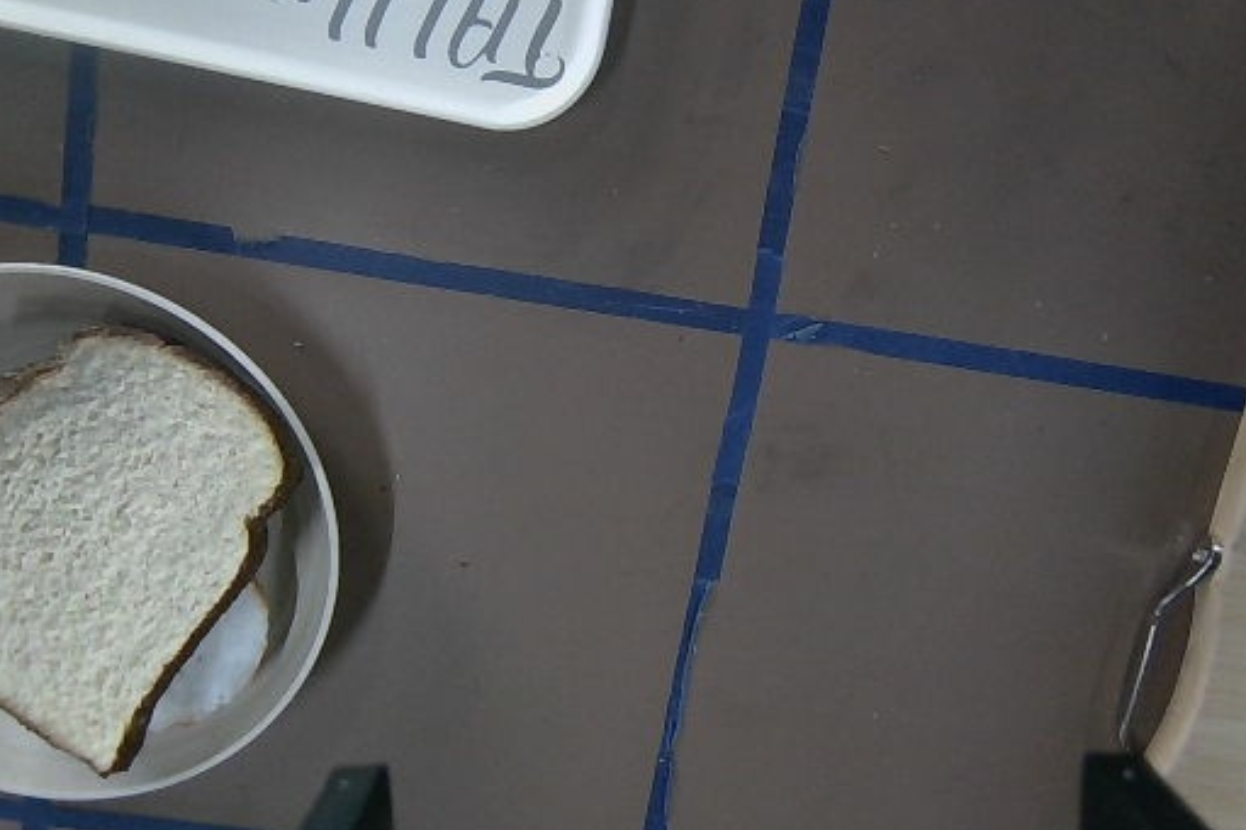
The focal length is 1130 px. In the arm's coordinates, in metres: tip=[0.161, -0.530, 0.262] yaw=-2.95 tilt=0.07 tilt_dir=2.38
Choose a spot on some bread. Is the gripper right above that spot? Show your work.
Bread: pixel (86, 536)
Where the gripper would land: (651, 416)
Offset right in the image ≈ -0.198 m
Offset up in the image ≈ -0.031 m
Image right, in the arm's axes = (cos(yaw), sin(yaw)) = (cos(-2.95), sin(-2.95)) = (-0.982, -0.190)
Image up, in the arm's axes = (-sin(yaw), cos(yaw)) = (0.190, -0.982)
Move = offset right · image right + offset up · image up = -0.198 · (-0.982, -0.190) + (-0.031) · (0.190, -0.982) = (0.189, 0.068) m
Goal = tip + move = (0.161, -0.530) + (0.189, 0.068) = (0.350, -0.462) m
Distance to move = √(0.189² + 0.068²) = 0.201 m
Lined up (within 0.02 m)? 0.201 ≥ 0.02, so no
